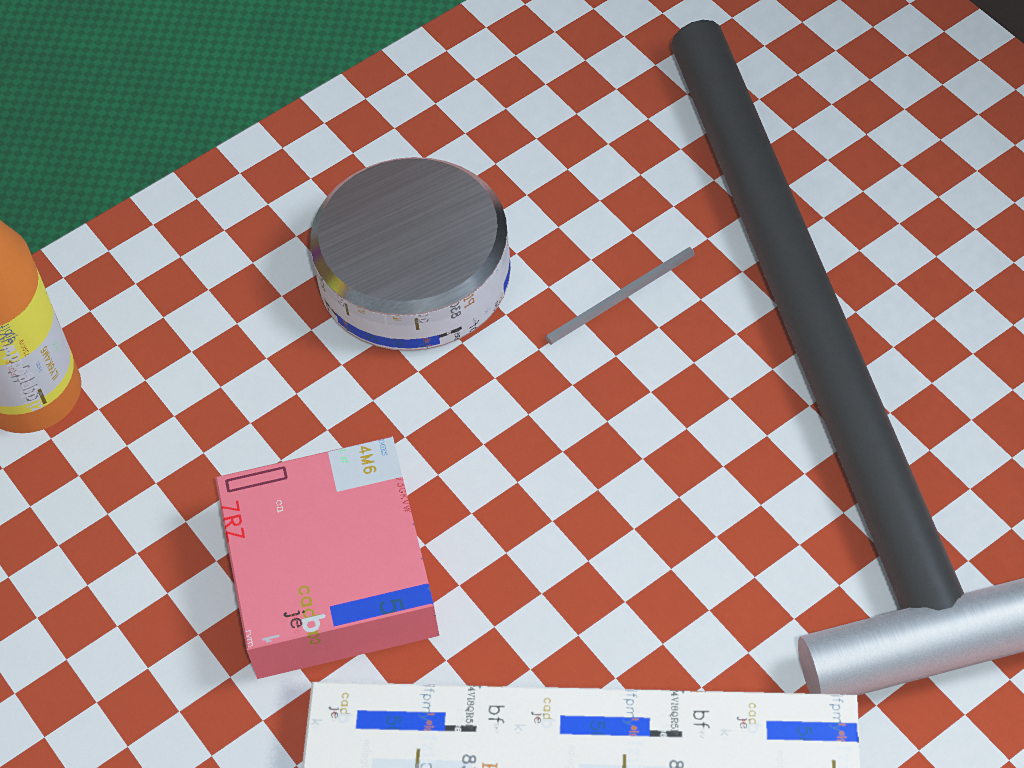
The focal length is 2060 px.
**Question:** Looking at this photo, what's the depth of the hammer at column 850, row 417?
**Answer:** 83.2 centimetres.

**Question:** Please tell me the depth of the box at column 325, row 558 as seen from the camera.
**Answer:** 80.5 centimetres.

**Question:** Distance from the can at column 411, row 253 to the box at column 325, row 558?
**Answer:** 14.5 centimetres.

**Question:** How far away from the viewer does the can at column 411, row 253 sit?
**Answer:** 87.6 centimetres.

**Question:** I want to know how far point column 781, row 246 is from the camera.
**Answer:** 88.0 centimetres.

